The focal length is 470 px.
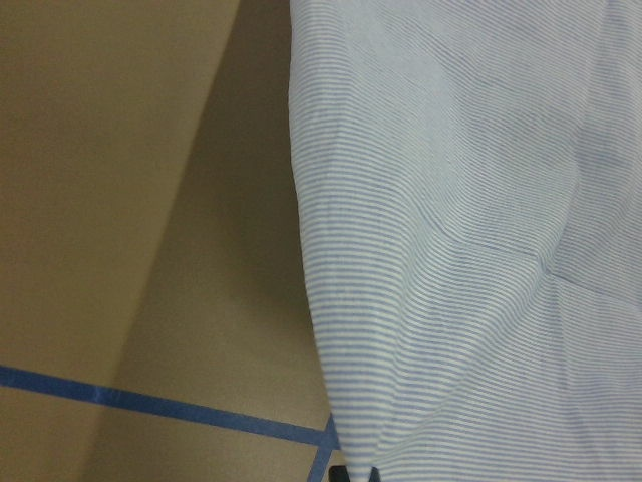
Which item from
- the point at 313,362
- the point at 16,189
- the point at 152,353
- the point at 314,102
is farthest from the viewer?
the point at 313,362

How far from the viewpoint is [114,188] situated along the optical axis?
0.794ft

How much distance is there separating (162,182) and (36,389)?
0.405 ft

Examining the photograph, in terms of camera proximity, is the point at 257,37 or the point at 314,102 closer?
the point at 314,102

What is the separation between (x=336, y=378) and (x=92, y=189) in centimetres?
16.4

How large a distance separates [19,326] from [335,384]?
175 millimetres

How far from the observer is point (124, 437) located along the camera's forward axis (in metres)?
0.252

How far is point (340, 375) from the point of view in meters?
0.160

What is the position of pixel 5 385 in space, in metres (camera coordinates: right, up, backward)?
(-0.158, -0.071, -0.232)

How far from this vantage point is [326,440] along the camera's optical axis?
289 millimetres

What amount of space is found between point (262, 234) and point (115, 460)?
145 millimetres

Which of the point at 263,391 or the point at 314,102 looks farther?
the point at 263,391

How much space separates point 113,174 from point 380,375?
17.0cm

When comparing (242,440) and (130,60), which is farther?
(242,440)

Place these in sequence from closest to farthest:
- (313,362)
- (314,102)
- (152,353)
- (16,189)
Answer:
(314,102) < (16,189) < (152,353) < (313,362)

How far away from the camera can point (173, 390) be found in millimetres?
259

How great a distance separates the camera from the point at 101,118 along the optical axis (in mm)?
238

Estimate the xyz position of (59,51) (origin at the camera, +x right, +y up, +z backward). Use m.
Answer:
(-0.130, 0.095, -0.230)

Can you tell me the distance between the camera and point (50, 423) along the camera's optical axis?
0.787ft

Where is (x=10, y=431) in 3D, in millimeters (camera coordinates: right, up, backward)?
(-158, -95, -235)

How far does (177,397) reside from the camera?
0.853 feet

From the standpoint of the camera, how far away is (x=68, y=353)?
24.2 cm

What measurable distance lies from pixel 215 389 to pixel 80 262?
0.329 ft
